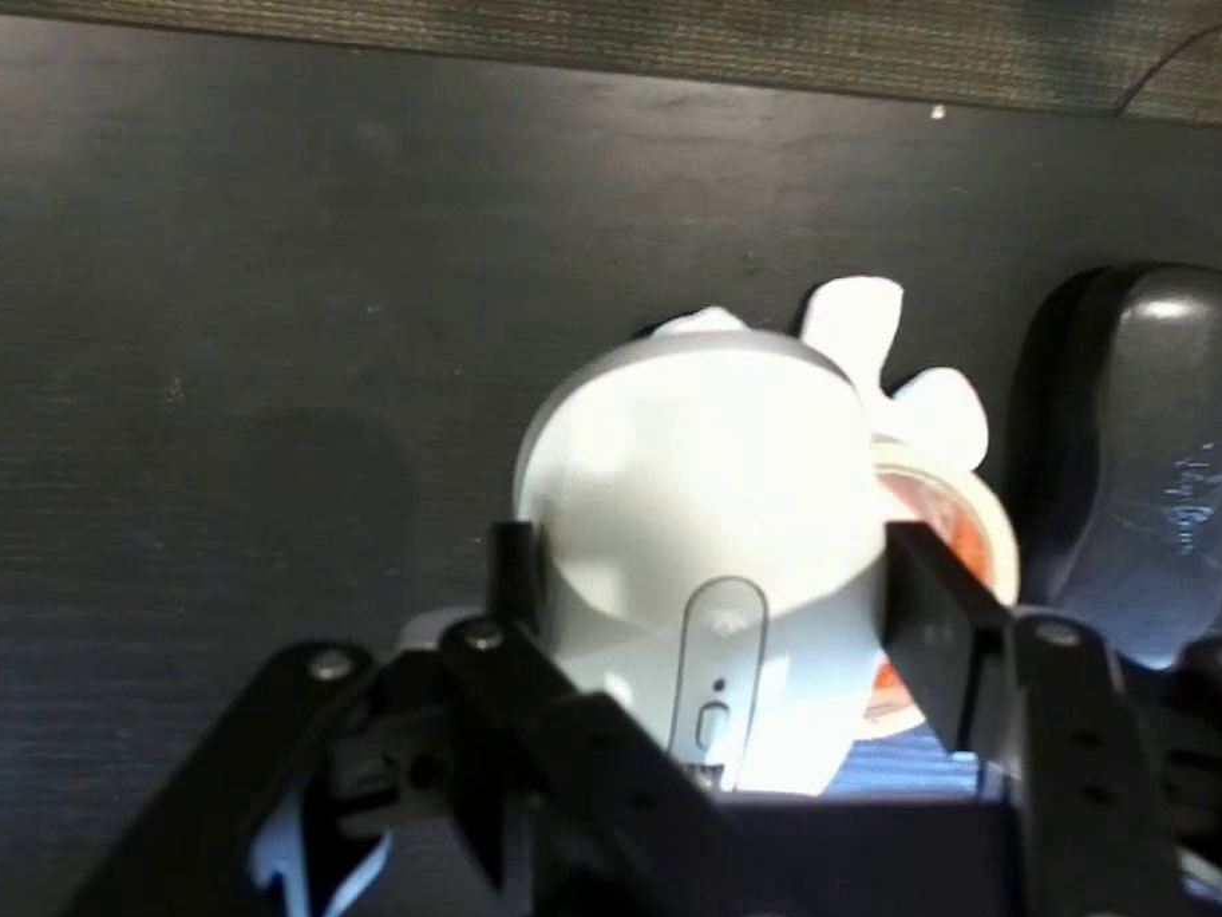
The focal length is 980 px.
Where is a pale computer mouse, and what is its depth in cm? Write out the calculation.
Position in the image: (697, 493)
Opposite edges: (542, 558), (881, 558)
Size in the image = 881 - 542 = 339 px
Real size ~ 5.3 cm
Depth = focal length * real size / size in the image = 980 * 5.3 / 339 = 15.3 cm
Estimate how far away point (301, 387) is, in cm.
35.0
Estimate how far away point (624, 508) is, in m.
0.148
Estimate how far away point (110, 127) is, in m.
0.315
